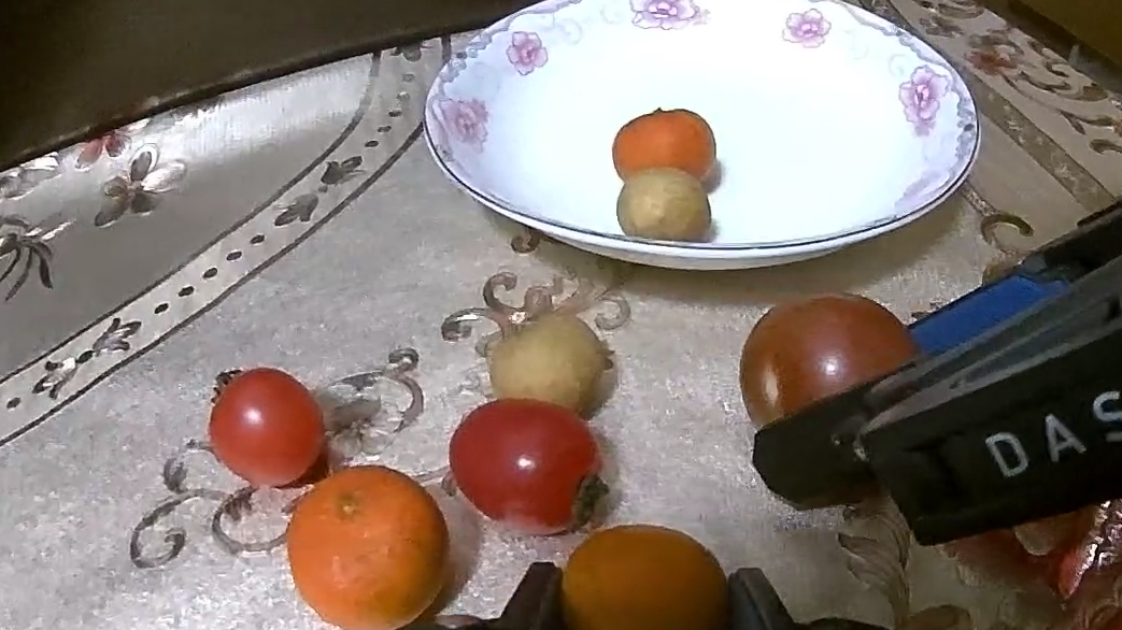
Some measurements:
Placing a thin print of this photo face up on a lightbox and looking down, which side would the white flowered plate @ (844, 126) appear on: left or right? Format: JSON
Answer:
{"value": "right"}
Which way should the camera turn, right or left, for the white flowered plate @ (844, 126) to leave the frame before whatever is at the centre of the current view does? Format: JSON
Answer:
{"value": "left"}
